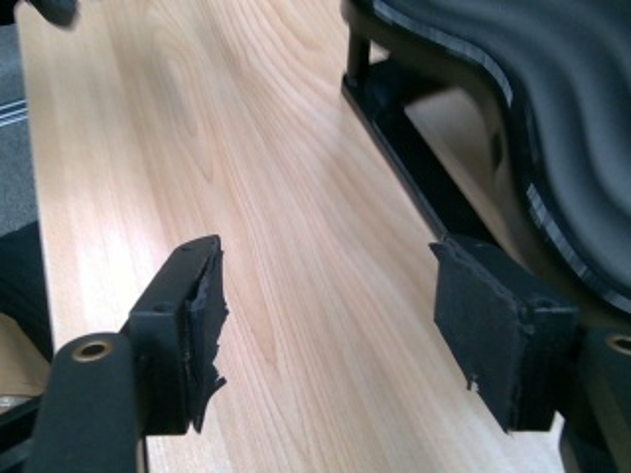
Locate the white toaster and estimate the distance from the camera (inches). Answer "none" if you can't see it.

none

